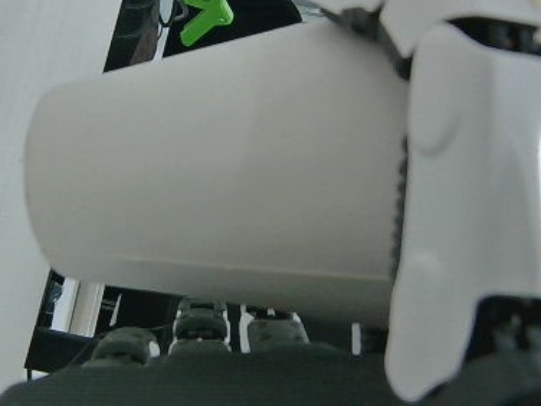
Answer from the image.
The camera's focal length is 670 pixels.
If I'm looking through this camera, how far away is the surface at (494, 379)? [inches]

2.9 inches

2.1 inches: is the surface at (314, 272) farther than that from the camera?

Yes

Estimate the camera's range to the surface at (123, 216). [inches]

5.1 inches

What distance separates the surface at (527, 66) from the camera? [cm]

8.1 centimeters

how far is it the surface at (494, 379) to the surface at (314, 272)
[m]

0.047 meters

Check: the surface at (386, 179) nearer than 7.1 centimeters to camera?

No

